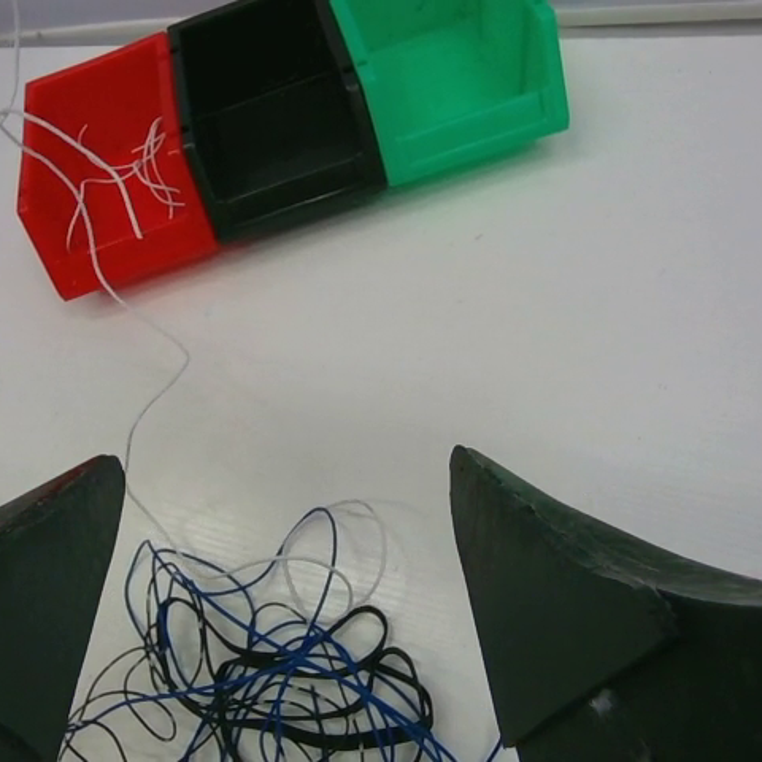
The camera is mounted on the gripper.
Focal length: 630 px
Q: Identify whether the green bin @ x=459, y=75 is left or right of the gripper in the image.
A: Right.
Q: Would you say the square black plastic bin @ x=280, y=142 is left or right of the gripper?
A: Left.
